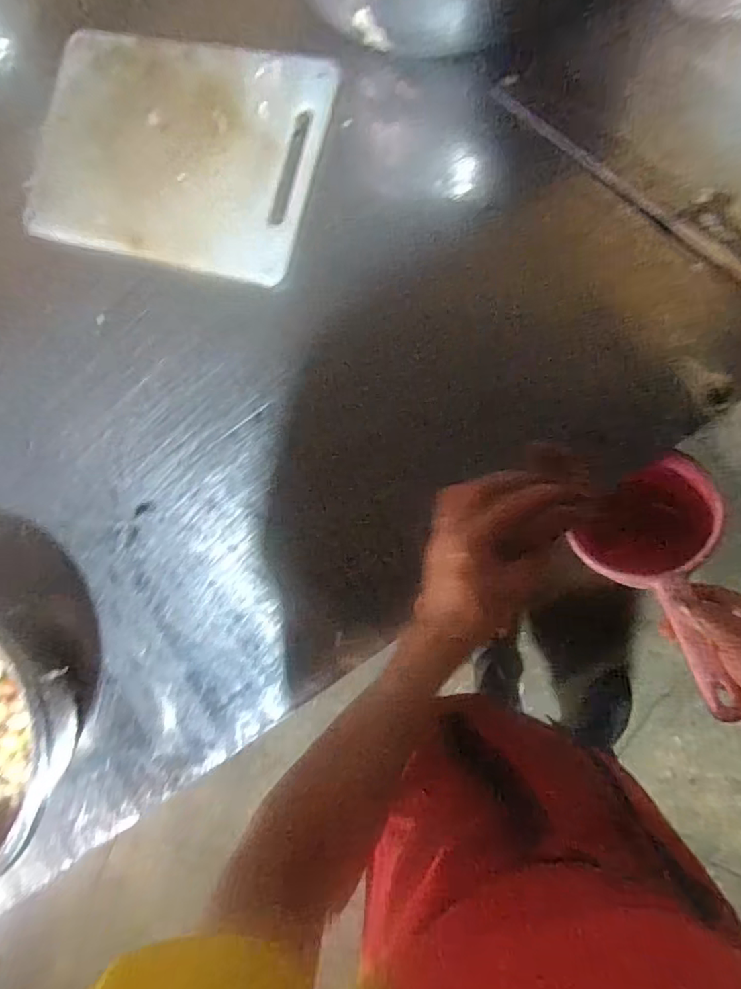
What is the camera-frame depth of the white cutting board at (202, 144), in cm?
58.7
